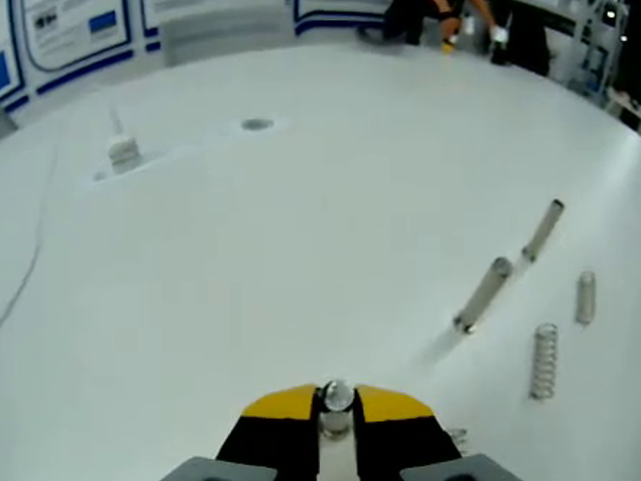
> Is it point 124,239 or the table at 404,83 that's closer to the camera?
Point 124,239
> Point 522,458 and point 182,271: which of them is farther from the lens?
Point 182,271
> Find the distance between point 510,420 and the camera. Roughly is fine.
5 inches
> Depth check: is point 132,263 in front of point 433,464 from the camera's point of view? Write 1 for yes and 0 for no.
0
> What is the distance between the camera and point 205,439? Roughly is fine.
5 inches
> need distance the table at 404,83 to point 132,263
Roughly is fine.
23 inches
